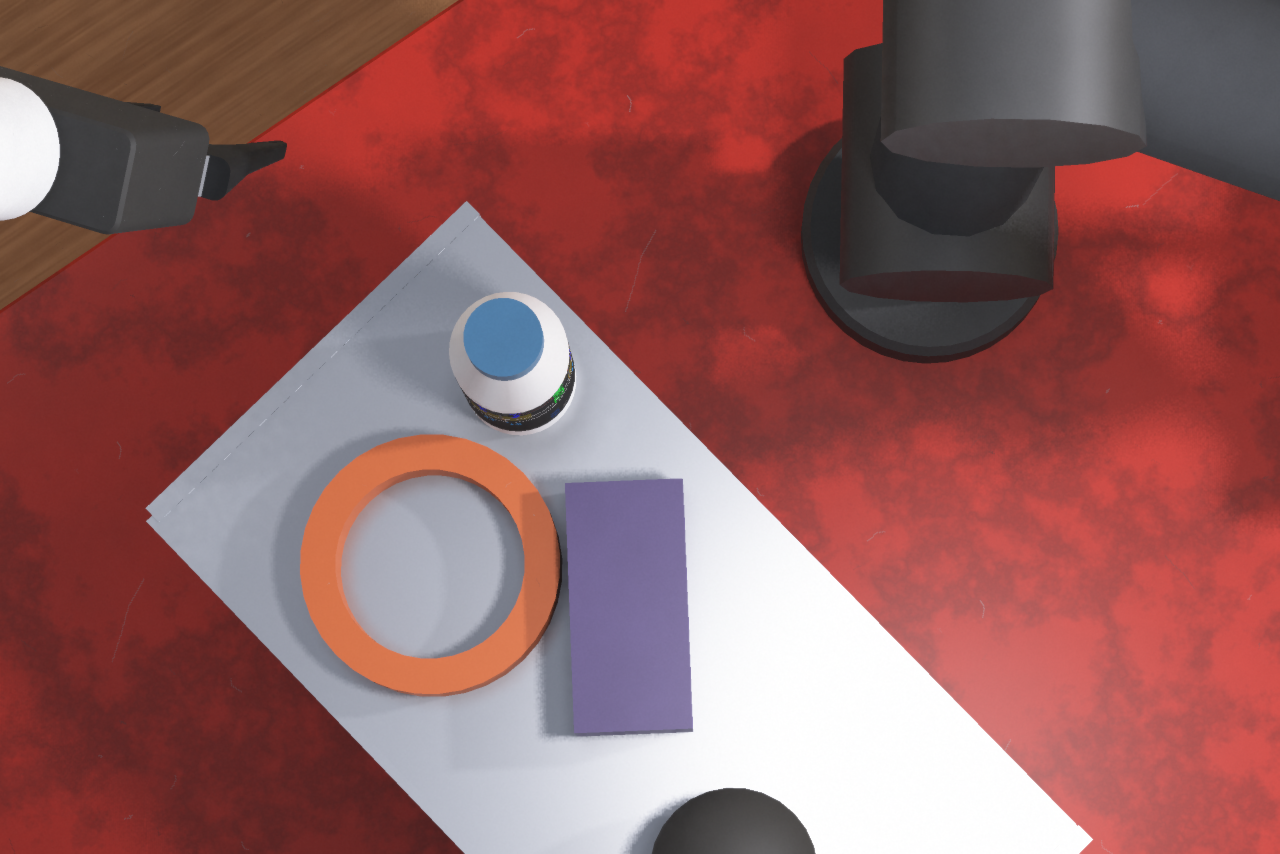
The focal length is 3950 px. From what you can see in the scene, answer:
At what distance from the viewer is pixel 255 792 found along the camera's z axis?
6.270ft

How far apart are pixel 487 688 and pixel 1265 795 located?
47.7cm

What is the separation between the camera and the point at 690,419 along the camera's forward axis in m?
1.927

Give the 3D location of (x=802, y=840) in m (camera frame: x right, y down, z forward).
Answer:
(0.063, 0.161, 1.542)

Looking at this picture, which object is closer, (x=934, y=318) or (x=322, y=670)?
(x=322, y=670)

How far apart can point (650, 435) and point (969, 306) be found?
330mm

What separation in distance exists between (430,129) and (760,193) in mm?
165

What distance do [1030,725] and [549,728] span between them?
383 mm

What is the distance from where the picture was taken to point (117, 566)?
6.315 feet

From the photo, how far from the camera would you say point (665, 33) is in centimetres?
194.9

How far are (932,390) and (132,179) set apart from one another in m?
0.595

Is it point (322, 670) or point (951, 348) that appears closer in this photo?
point (322, 670)

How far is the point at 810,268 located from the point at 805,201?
0.033m

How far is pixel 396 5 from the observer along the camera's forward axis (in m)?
2.566

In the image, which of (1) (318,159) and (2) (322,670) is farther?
(1) (318,159)

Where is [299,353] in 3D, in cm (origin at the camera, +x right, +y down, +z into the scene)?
(-16.7, -3.6, 193.5)

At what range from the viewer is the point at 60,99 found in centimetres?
146.5

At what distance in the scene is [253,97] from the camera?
256.1 centimetres

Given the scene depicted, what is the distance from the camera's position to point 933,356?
189.9 cm

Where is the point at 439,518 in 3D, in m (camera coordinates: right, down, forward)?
(-0.082, 0.037, 1.608)

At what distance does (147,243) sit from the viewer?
194.3 centimetres
